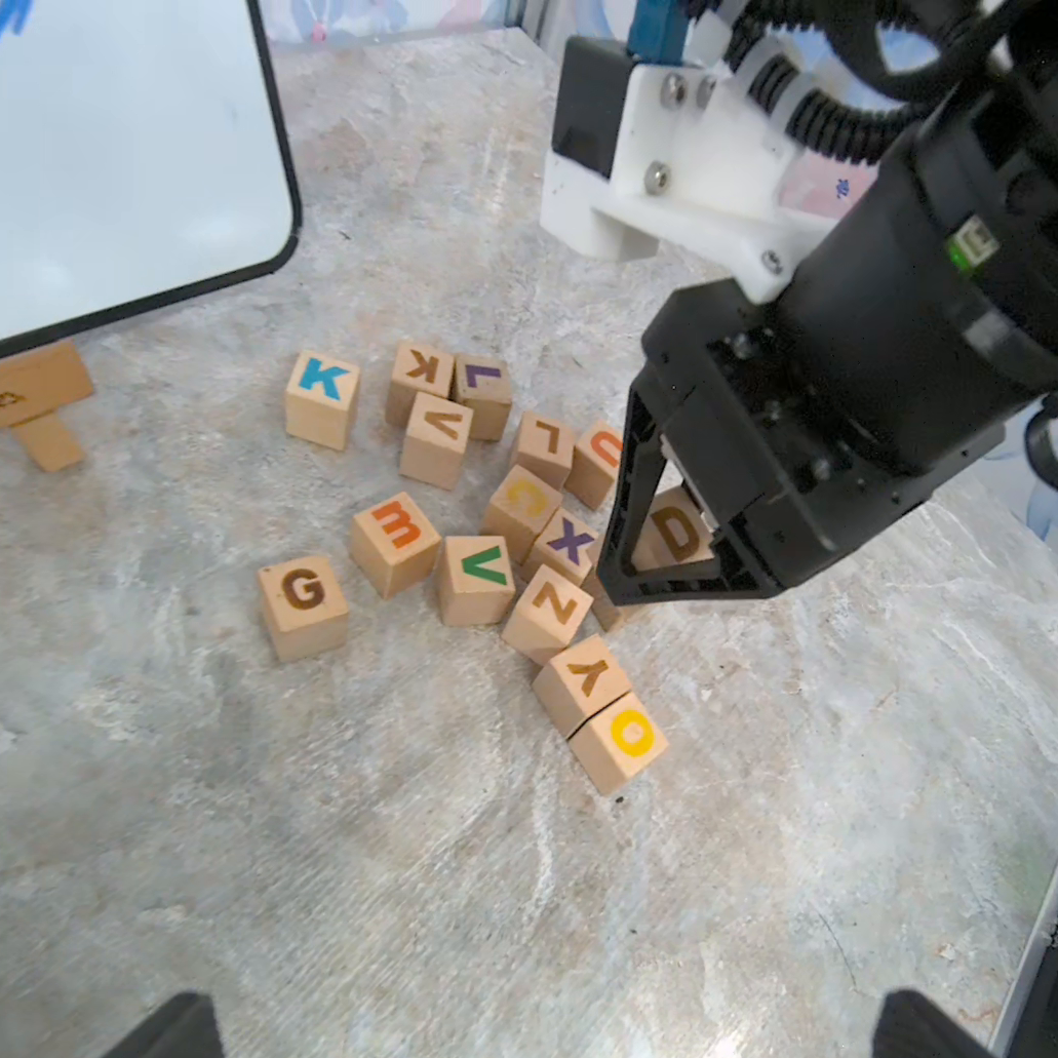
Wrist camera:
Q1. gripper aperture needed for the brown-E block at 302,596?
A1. around 0.032 m

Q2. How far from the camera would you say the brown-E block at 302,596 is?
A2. around 0.290 m

